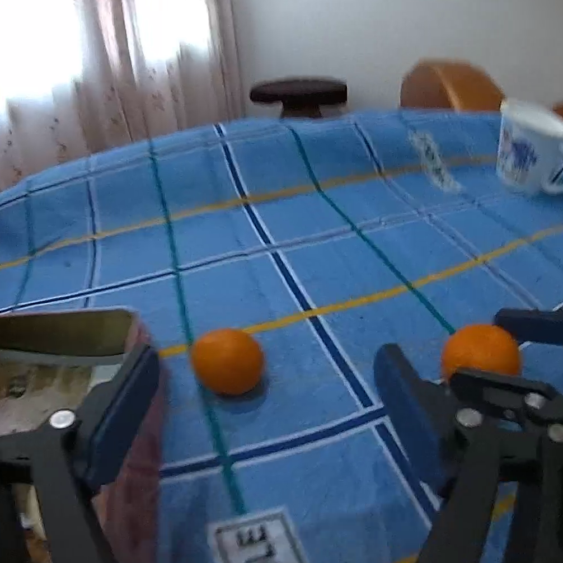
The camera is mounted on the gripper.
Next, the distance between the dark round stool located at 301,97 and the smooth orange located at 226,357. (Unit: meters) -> 1.948
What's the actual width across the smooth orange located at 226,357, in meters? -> 0.036
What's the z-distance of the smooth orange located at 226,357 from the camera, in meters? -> 0.167
